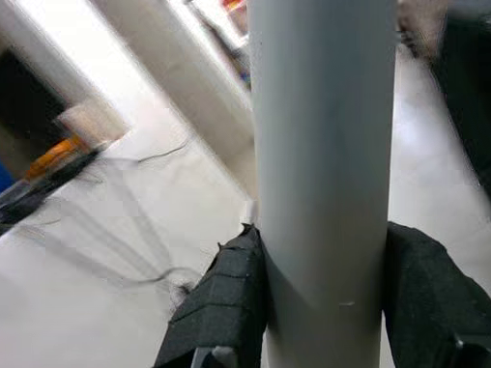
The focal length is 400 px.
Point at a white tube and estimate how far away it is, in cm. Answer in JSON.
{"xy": [322, 22], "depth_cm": 6.8}
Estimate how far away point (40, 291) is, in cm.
88.6
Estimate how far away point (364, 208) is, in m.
0.078
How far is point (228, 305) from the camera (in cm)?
6.8
